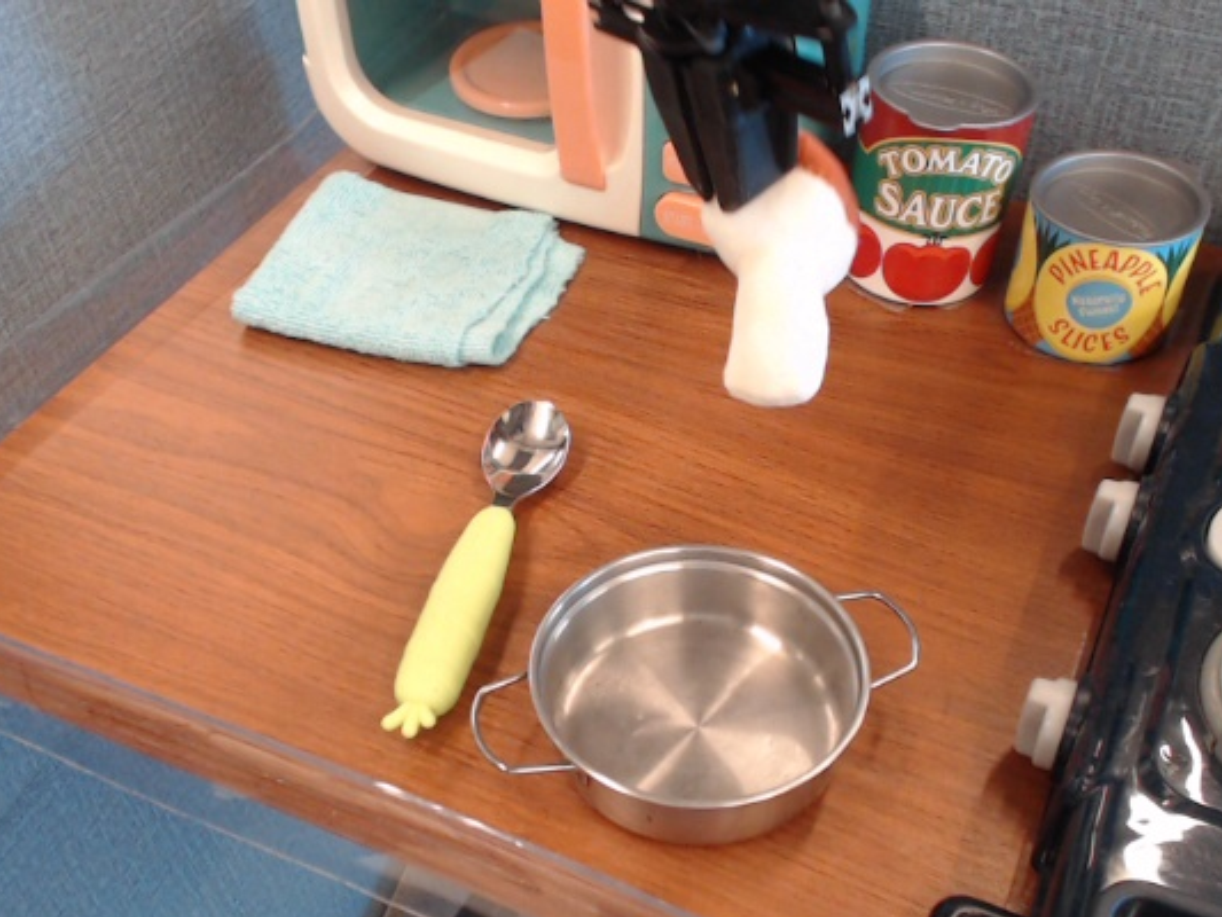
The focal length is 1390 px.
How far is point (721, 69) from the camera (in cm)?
38.1
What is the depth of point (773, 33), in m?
0.346
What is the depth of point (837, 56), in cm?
34.2
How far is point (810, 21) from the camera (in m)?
0.343
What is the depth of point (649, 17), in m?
0.400
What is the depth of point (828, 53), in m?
0.343
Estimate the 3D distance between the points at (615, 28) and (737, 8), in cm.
6.6
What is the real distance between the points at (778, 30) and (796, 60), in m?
0.024
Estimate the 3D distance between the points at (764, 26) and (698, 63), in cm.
4.4
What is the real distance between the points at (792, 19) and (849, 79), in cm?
2.0
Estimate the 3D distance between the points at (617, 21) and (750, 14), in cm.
6.8
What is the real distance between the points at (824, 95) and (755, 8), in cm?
2.8
